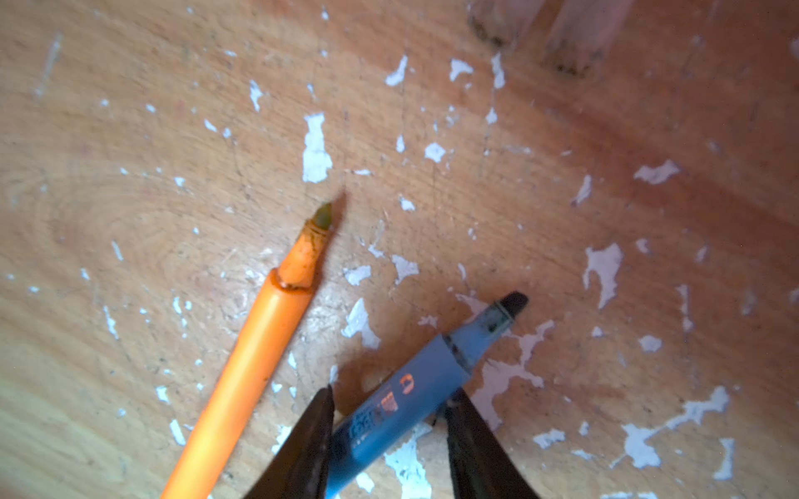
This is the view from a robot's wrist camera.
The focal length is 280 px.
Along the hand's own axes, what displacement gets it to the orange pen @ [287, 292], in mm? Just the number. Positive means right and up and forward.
(-29, 38, 6)
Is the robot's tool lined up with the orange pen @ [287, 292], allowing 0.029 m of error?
No
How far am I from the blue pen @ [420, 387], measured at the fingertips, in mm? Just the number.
18
